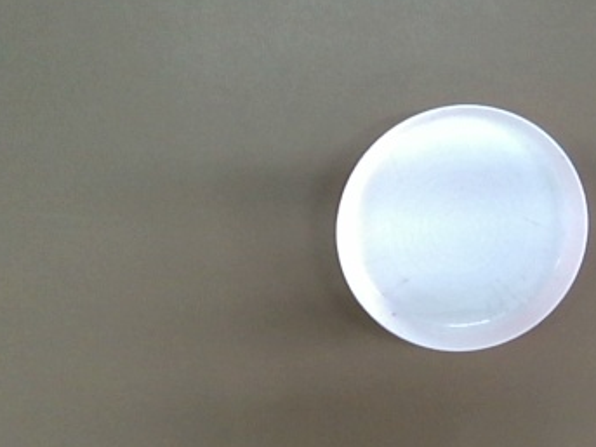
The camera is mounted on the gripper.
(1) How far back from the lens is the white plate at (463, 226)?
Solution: 0.499 m.
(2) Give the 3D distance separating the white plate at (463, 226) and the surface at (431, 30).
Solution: 0.142 m.
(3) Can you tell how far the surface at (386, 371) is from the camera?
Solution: 0.533 m.
